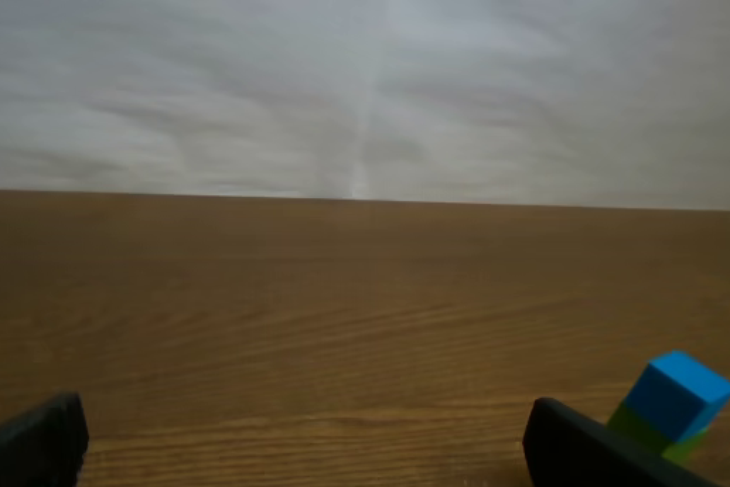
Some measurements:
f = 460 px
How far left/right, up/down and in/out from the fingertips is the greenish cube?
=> Roughly 181 millimetres right, 119 millimetres down and 115 millimetres forward.
